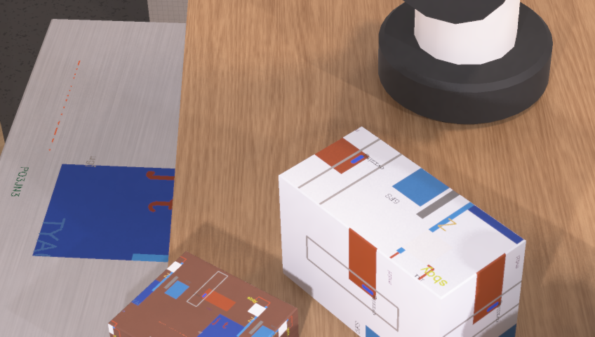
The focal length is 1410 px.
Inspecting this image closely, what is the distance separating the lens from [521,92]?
95.5cm

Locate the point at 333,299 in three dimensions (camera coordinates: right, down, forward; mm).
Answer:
(21, 77, 828)

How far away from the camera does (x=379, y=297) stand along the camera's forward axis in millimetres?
784

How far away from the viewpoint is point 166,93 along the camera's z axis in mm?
1001

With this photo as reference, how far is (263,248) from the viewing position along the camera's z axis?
0.880 m

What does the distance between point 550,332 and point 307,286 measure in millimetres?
145

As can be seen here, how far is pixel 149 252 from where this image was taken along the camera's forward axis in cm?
88.1

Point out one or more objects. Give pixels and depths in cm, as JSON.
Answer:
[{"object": "box", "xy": [396, 246], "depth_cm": 76.4}]

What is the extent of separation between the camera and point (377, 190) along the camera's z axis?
2.616 feet

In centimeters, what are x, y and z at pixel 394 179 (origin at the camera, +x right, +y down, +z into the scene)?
(5.5, 0.6, 80.4)

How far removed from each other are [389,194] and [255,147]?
0.179 m

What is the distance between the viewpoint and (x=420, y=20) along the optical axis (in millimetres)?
961

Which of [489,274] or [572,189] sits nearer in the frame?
[489,274]

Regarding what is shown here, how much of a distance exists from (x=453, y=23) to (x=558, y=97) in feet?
0.372

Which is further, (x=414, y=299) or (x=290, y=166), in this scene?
(x=290, y=166)

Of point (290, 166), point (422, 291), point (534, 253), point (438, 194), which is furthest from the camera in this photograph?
point (290, 166)

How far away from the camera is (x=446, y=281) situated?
2.437 feet

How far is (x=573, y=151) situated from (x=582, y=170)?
19 mm
